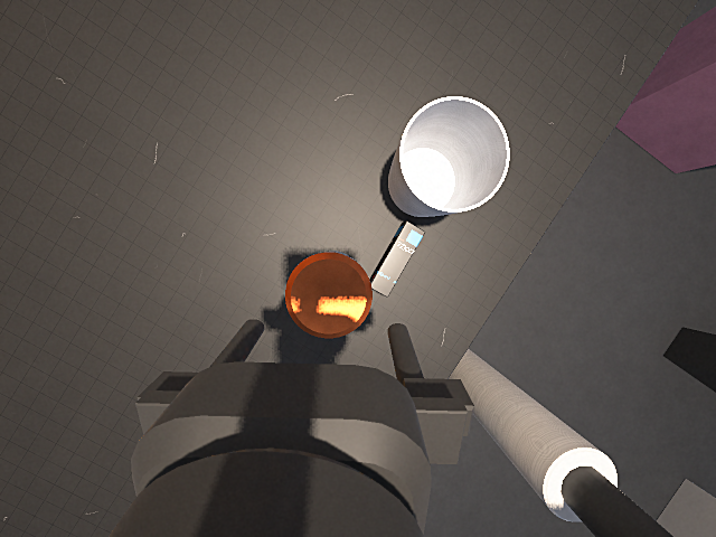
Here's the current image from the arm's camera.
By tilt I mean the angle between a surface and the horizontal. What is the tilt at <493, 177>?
87 deg
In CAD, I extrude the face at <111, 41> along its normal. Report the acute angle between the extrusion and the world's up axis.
0 deg
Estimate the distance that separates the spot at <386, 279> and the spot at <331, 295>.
12.2 cm
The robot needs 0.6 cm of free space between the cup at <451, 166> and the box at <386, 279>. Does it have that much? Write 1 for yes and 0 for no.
1
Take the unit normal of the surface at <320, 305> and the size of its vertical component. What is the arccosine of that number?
0 deg
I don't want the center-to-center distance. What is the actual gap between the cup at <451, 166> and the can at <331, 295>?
6.8 cm
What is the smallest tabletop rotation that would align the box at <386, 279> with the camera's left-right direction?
60 deg
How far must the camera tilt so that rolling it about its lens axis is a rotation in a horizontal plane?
5 deg
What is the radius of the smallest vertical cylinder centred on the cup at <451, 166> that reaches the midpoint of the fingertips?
14.7 cm
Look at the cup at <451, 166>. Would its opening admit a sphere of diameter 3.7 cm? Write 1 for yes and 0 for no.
1
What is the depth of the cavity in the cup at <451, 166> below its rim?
8.2 cm
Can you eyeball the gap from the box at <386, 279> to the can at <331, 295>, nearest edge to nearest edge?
1.0 cm
